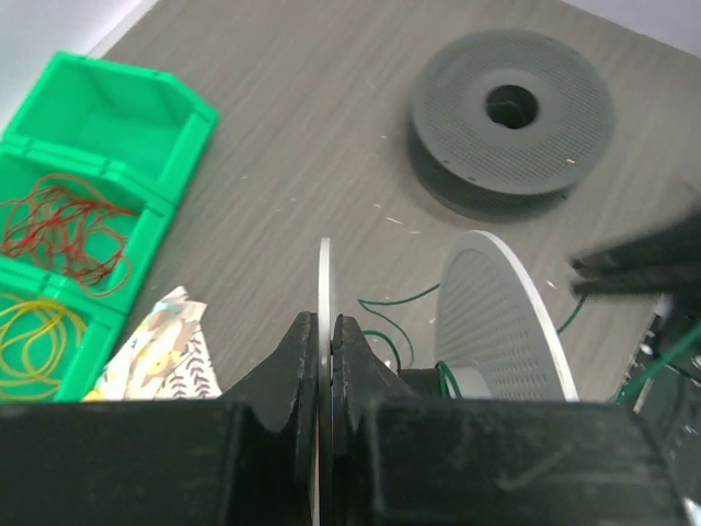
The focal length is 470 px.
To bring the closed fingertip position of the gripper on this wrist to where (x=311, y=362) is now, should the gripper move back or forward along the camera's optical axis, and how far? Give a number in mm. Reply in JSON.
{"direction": "back", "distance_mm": 48}

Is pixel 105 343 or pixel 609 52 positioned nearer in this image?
pixel 105 343

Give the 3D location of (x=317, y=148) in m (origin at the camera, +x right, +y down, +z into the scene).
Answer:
(-0.039, -0.131, 0.544)

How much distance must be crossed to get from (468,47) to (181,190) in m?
0.338

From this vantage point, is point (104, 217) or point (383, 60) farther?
point (383, 60)

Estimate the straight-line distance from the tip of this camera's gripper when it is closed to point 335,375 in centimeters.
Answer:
5.5

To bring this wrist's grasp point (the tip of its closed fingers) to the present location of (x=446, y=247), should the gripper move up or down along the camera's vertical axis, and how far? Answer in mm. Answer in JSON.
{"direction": "up", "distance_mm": 35}

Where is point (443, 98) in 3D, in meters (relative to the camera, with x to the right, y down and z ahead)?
(0.093, -0.167, 0.484)

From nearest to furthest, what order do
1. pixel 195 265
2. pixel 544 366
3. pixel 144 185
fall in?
pixel 544 366, pixel 144 185, pixel 195 265

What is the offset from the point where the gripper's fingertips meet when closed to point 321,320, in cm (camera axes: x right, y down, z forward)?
(0.1, -0.3, -2.0)

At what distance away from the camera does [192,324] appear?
46.8 cm

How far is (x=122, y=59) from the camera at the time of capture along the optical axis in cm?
59.4

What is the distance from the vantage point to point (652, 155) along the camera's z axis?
536 millimetres

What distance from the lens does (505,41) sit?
508mm

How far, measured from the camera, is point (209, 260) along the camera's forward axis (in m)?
0.498

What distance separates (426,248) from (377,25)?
309 millimetres

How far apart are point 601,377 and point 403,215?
9.76 inches

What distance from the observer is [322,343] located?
4.50 inches

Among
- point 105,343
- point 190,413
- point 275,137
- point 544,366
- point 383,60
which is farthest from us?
point 383,60

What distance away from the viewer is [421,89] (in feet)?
1.597

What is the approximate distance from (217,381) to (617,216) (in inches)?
17.60

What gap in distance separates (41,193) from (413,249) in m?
0.408

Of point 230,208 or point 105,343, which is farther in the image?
point 230,208

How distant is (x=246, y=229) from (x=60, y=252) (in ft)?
0.664

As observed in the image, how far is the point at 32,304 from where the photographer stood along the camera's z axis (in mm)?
465

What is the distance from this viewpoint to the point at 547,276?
48.9 centimetres

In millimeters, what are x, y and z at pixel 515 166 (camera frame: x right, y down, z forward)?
(156, -92, 456)
